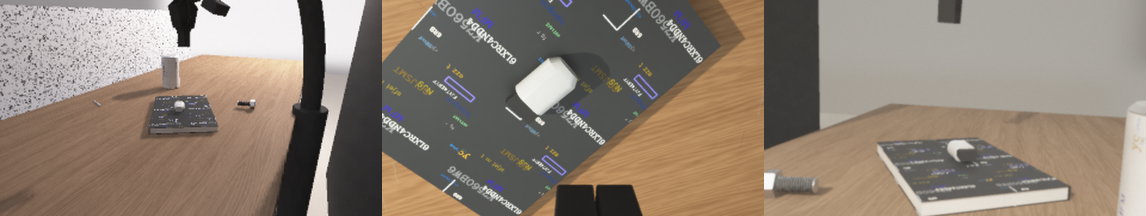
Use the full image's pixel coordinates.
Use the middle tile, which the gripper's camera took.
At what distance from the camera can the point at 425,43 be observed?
0.240 m

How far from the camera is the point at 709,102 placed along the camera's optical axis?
30.5 cm

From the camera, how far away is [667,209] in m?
0.353

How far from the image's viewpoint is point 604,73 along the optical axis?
0.265 m

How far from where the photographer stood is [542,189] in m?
0.304

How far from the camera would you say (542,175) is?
0.298 m

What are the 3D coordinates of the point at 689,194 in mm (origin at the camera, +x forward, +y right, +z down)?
(347, 113, 83)

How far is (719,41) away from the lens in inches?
11.11

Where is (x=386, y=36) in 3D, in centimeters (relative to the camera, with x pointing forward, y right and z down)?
(25.1, -13.1, -5.0)

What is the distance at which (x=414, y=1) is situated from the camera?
24.3cm
